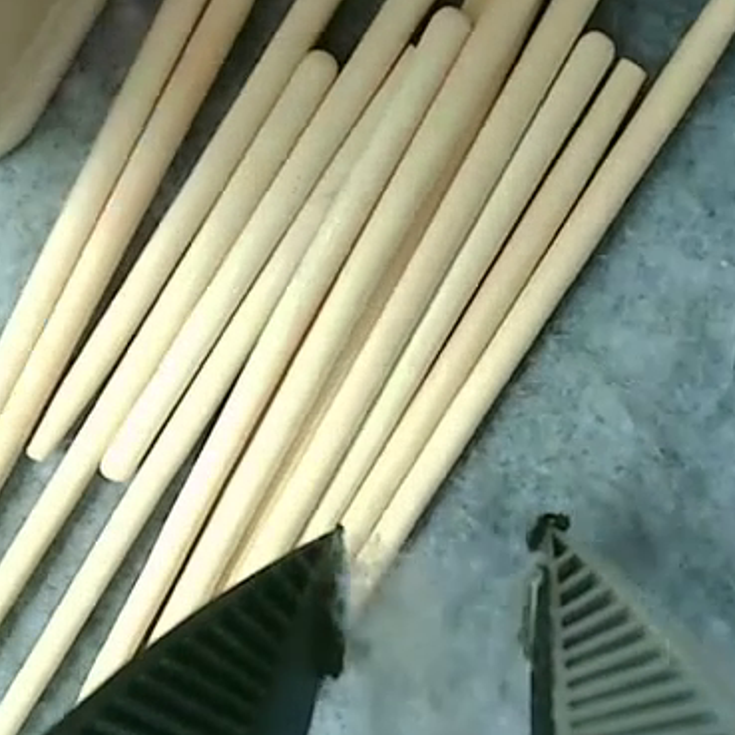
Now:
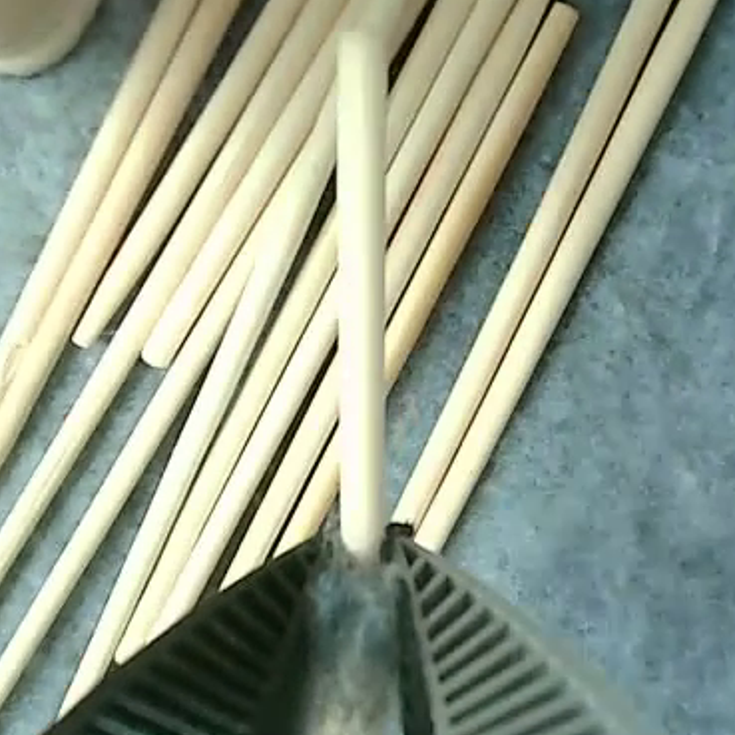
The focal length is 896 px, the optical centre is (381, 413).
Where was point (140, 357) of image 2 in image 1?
[98, 470]
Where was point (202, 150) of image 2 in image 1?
[166, 250]
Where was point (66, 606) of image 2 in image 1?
[24, 728]
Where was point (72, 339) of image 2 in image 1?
[26, 451]
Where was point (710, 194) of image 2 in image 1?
[726, 299]
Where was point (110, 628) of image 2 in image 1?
out of view
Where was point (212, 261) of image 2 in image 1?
[179, 368]
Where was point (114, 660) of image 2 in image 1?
out of view
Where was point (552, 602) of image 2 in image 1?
hidden
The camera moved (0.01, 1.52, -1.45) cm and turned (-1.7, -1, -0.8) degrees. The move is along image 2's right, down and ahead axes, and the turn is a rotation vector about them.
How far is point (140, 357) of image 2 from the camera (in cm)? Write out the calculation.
Same point in image 1: (98, 470)
Lens distortion: small
With the camera's turn undone = (98, 470) rotated by (1.7, 1, 0.8) degrees = (115, 439)
Disparity in y = 439 - 357 = 82 px
Pixels from centre = 439 - 413 = 26 px
Depth = (focal length · move down - pixels from centre · move ahead) / disparity = (896 · 1.52 - 26 · (-1.45)) / 82 = (1361.92 - (-37.7)) / 82 = 1399.62 / 82 = 17.1 cm
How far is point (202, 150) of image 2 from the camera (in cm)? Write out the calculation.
Same point in image 1: (166, 250)
Lens distortion: small
With the camera's turn undone = (166, 250) rotated by (1.7, 1, 0.8) degrees = (184, 220)
Disparity in y = 220 - 150 = 70 px
Pixels from centre = 220 - 413 = -193 px
Depth = (focal length · move down - pixels from centre · move ahead) / disparity = (896 · 1.52 - (-193) · (-1.45)) / 70 = (1361.92 - 279.85) / 70 = 1082.07 / 70 = 15.5 cm
